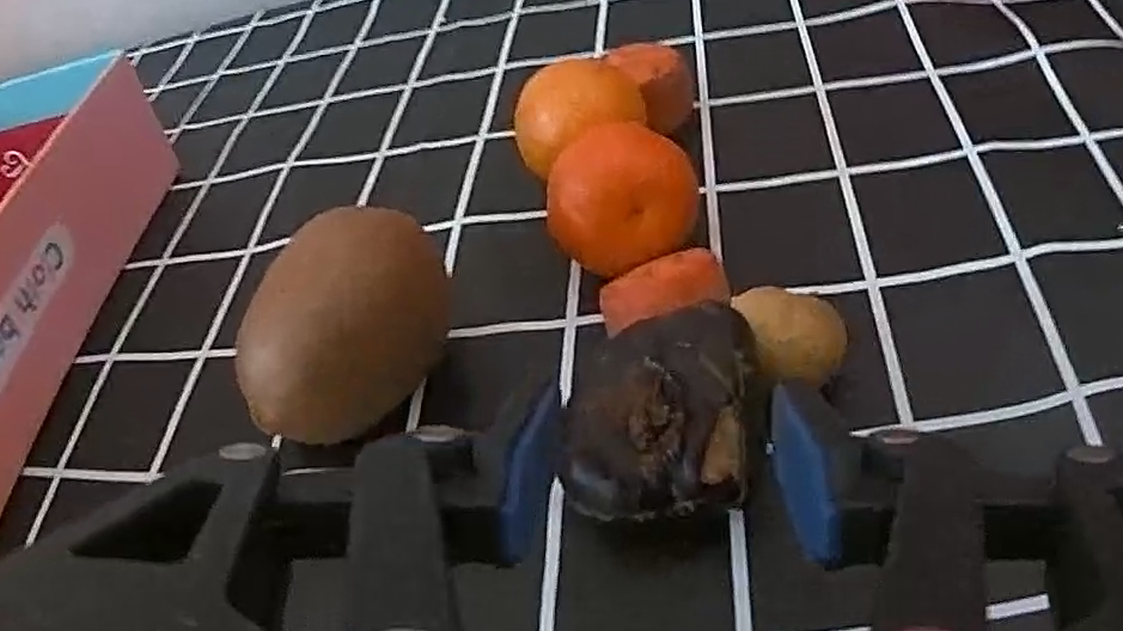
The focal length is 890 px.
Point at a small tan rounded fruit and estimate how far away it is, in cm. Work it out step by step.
Position in the image: (798, 328)
Edges: (773, 287), (823, 383)
Size in pixels = sqrt((823 - 773)^2 + (383 - 287)^2) = 108 px
True size ≈ 2.3 cm
Depth = focal length * true size / size in pixels = 890 * 2.3 / 108 = 19.0 cm
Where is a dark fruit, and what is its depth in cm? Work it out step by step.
Position in the image: (665, 420)
Edges: (665, 314), (665, 518)
Size in pixels = 518 - 314 = 204 px
True size ≈ 4.1 cm
Depth = focal length * true size / size in pixels = 890 * 4.1 / 204 = 17.9 cm
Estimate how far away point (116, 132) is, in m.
0.282
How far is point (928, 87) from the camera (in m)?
0.282
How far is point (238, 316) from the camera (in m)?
0.250
